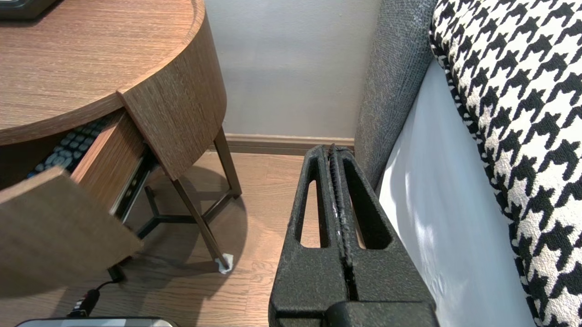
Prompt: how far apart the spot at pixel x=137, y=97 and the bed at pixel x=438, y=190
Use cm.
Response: 30

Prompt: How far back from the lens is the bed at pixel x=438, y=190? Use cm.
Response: 28

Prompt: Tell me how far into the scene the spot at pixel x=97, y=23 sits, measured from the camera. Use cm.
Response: 38

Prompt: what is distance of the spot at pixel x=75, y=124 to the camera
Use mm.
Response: 278

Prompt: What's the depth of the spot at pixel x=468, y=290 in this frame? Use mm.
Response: 232

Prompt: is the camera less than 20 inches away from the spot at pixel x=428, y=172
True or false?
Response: True.

